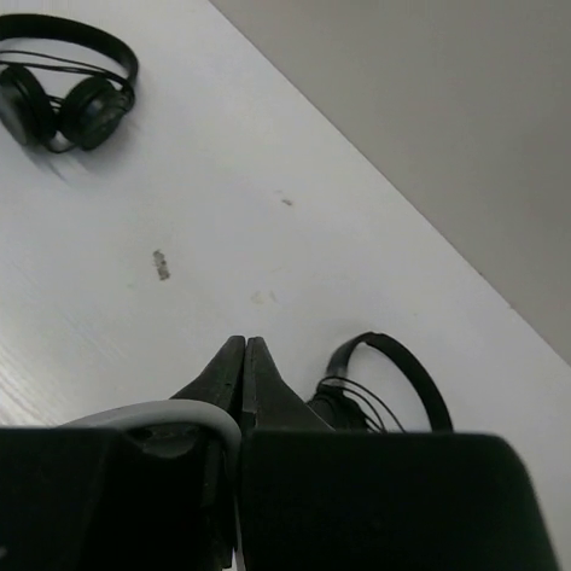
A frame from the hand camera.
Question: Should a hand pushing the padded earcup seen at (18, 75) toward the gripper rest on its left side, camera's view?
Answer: Yes.

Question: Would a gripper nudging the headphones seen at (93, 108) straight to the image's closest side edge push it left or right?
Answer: Left.

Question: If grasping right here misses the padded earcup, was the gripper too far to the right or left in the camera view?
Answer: Right.

